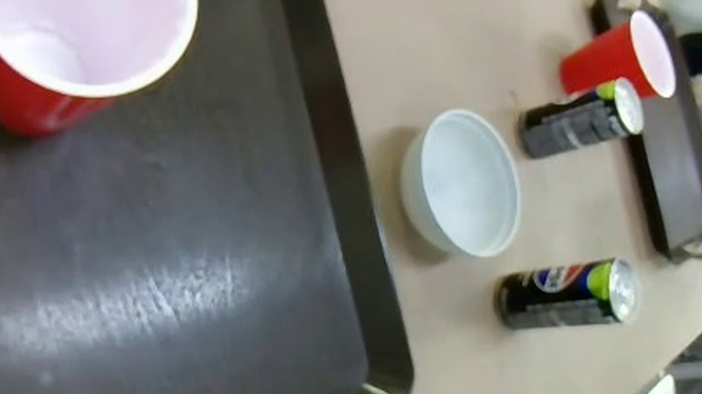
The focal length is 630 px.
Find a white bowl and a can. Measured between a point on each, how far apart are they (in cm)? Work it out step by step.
White bowl: at (460, 183), depth ≈ 51.8 cm
Can: at (587, 293), depth ≈ 46.9 cm
Difference across the image ≈ 12.9 cm
Depth difference = 51.8 − 46.9 = 4.9 cm
Total distance = √(difference across the image² + depth difference²) = √(12.9² + 4.9²) = 13.8 cm
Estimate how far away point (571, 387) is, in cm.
60.5
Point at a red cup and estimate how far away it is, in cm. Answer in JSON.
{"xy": [631, 53], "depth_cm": 56.1}
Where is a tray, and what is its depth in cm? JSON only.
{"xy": [161, 293], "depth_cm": 35.8}
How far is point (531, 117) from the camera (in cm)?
58.8
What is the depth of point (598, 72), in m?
0.61
